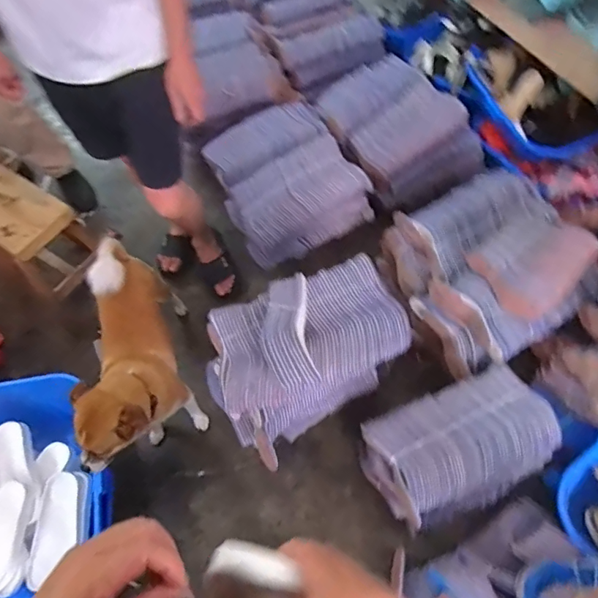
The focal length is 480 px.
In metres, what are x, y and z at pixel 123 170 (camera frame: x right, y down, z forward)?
(-0.667, -0.489, 1.824)

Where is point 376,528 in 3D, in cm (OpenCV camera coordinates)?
(20.3, 60.0, 125.2)

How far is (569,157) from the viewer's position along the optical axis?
1.600m

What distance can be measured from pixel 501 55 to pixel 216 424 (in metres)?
1.554

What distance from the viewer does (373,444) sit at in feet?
3.689

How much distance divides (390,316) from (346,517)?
584 millimetres

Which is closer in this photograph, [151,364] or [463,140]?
[151,364]

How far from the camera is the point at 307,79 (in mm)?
2039

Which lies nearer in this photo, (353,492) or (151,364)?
(151,364)

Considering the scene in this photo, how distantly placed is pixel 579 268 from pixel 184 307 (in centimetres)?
119.4

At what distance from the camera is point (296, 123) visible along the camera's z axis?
1.541 m

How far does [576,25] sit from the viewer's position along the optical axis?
4.856 feet

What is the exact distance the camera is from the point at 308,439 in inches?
54.28

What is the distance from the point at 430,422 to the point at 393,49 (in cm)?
158.6

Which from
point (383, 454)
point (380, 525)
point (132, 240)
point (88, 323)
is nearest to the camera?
point (383, 454)

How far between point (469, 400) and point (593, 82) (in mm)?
1211

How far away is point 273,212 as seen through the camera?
4.894ft

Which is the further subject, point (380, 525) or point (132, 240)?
point (132, 240)

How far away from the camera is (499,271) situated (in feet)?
3.894

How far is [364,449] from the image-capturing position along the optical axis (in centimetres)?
125.6

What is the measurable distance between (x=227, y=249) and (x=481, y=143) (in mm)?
984

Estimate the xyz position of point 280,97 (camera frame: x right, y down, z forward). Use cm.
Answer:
(-7.3, -80.4, 192.3)

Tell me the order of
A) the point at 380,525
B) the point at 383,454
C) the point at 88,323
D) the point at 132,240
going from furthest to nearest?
1. the point at 132,240
2. the point at 88,323
3. the point at 380,525
4. the point at 383,454
